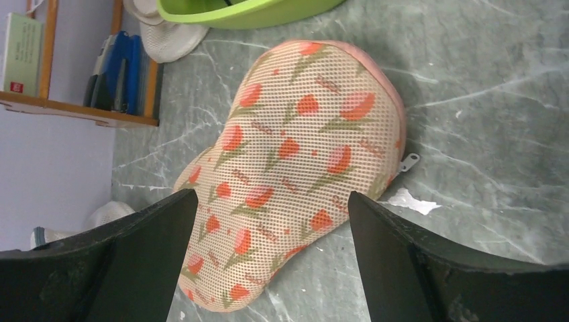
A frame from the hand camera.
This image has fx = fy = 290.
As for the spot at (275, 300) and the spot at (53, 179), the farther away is the spot at (53, 179).
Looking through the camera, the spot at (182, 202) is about 13.0cm away.
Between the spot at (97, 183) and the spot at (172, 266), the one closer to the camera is the spot at (172, 266).
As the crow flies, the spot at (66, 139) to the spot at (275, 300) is 49.9cm.
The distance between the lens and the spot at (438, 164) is 22.1cm.
